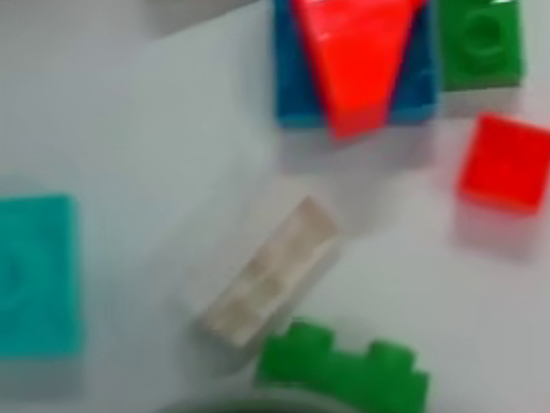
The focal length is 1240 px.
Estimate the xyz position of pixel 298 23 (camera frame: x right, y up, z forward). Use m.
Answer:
(0.005, 0.036, 0.243)

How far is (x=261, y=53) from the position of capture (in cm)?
25.9

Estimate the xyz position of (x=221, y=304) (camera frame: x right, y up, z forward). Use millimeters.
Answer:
(-10, -19, 238)

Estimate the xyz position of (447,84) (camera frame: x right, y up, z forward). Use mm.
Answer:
(34, 24, 249)

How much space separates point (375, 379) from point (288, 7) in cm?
7.5

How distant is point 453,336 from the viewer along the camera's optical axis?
248 millimetres

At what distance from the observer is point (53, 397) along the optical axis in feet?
0.828

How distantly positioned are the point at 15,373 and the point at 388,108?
0.305 ft

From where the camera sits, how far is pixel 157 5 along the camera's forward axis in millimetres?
263

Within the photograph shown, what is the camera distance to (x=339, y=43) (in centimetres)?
23.1

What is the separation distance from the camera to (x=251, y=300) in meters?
0.244

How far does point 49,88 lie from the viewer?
0.262m

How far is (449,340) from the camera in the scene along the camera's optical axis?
9.77 inches

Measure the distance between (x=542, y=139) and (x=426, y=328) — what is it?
0.141 ft

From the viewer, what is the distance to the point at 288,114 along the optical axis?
9.72 inches

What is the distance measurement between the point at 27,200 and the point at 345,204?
0.211ft

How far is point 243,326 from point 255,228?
0.020 metres

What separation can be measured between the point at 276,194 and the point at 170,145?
0.098 feet
